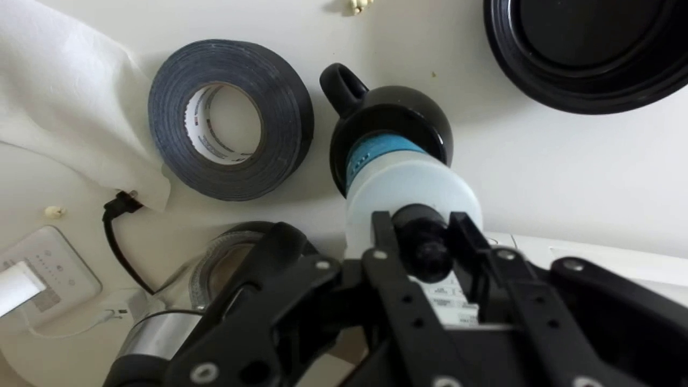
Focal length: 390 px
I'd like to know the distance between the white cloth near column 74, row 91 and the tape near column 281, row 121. about 23 centimetres
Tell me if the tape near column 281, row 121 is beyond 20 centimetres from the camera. yep
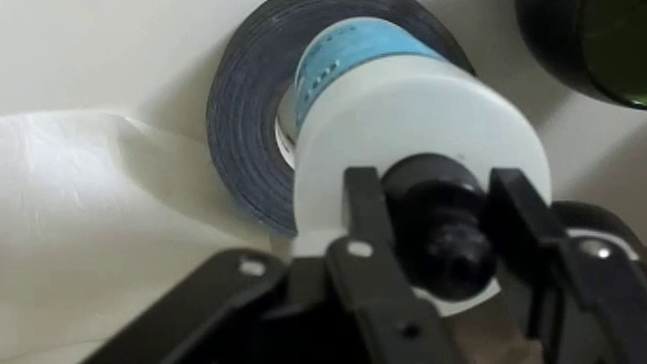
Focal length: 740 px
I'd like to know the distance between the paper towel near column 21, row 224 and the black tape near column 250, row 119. about 17 centimetres
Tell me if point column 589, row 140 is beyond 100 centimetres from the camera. nope
